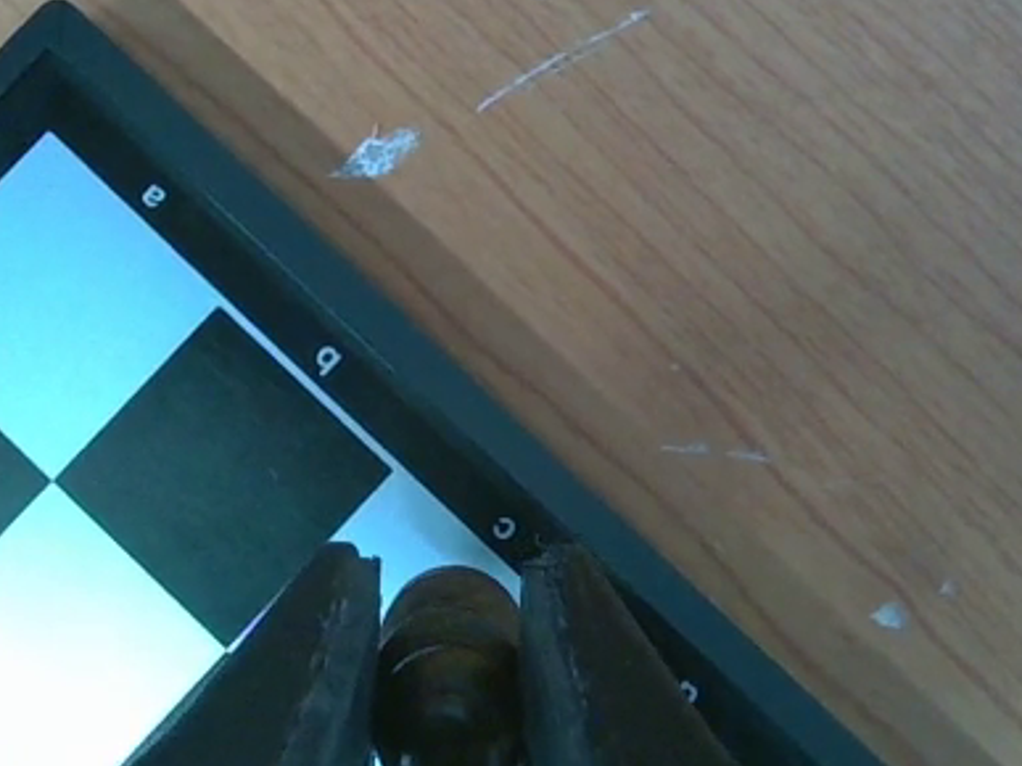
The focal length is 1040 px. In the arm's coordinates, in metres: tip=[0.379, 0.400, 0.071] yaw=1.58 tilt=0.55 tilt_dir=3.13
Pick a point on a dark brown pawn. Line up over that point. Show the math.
Dark brown pawn: pixel (450, 688)
Where the gripper would land: (459, 602)
Error right in the picture ≈ 0.000 m
Error up in the picture ≈ -0.004 m
Picture right, in the arm's axes = (cos(yaw), sin(yaw)) = (cos(1.58), sin(1.58)) = (-0.009, 1.000)
Picture up, in the arm's axes = (-sin(yaw), cos(yaw)) = (-1.000, -0.009)
Move = error right × picture right + error up × picture up = 0.000 × (-0.009, 1.000) + (-0.004) × (-1.000, -0.009) = (0.004, 0.000) m
Goal = tip + move = (0.379, 0.400) + (0.004, 0.000) = (0.383, 0.400) m
Distance to move = √(0.004² + 0.000²) = 0.004 m
Already lined up (within 0.02 m)? 0.004 < 0.02, so yes
